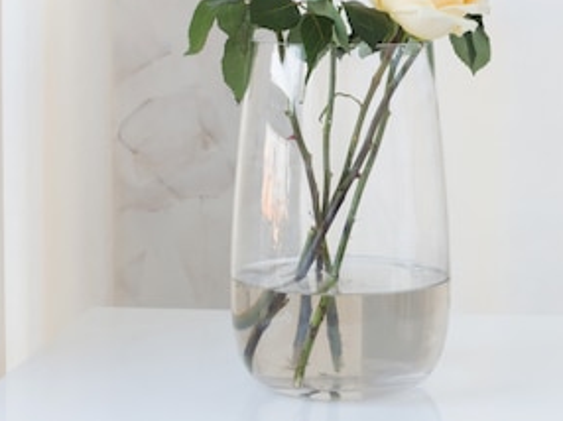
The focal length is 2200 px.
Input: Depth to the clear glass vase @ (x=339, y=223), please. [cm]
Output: roughly 164.4 cm
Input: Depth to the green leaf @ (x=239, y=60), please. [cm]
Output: roughly 166.5 cm
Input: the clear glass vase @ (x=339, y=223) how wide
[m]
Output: roughly 0.159 m
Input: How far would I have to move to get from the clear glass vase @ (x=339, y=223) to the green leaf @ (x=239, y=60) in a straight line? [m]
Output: roughly 0.146 m
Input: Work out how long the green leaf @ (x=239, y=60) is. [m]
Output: roughly 0.058 m
